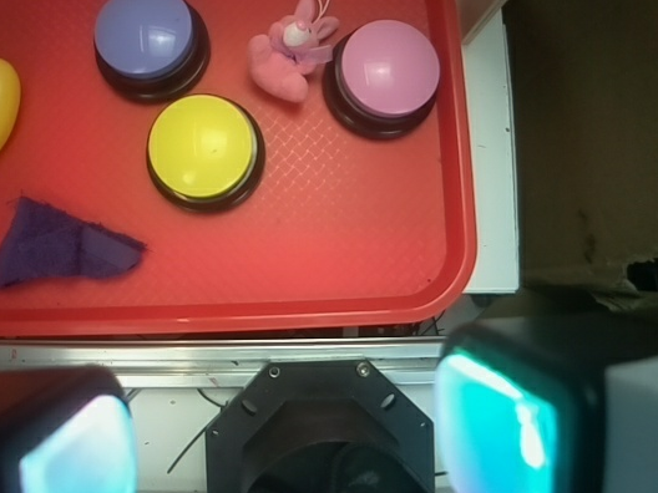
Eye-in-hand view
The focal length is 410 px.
Locate the yellow button with one point. Answer "None" if you can't see it.
Answer: [203, 148]
Point to a pink button. Answer "None" if you can't see it.
Answer: [388, 70]
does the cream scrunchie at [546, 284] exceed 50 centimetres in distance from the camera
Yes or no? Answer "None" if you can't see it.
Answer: None
Find the depth of the rag at [55, 247]. Use centimetres. Roughly is fine. Don't use digits. Answer "None" if you can't see it.
Answer: twenty-eight centimetres
